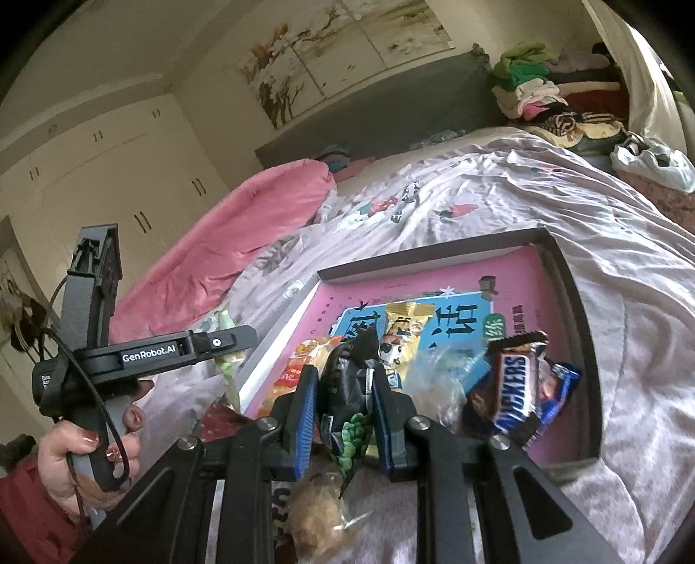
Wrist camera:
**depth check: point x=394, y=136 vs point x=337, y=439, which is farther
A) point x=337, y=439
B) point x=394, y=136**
B

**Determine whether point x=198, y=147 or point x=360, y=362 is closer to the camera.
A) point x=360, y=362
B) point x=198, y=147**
A

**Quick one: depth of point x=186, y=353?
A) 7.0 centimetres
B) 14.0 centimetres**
B

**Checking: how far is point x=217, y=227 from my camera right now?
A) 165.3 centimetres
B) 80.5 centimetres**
B

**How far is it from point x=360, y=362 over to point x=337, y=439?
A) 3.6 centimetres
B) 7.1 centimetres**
A

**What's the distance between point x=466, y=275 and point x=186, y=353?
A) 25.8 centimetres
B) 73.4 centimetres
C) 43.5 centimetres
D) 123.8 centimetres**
A

